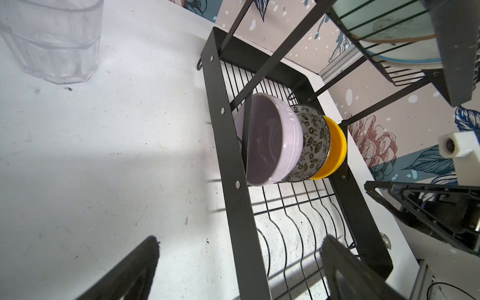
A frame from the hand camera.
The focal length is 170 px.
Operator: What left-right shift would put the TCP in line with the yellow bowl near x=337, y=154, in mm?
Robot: Right 162 mm
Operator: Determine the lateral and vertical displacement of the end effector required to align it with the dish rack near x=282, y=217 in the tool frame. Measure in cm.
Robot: Right 7.6 cm and down 13.7 cm
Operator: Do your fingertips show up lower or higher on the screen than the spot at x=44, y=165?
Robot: Lower
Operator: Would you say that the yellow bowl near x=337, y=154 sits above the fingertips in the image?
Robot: Yes
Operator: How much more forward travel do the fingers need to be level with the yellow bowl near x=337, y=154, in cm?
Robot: 17.4 cm
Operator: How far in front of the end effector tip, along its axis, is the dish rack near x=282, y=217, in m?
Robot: 0.141 m
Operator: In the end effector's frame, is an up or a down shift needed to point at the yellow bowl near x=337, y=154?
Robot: Down
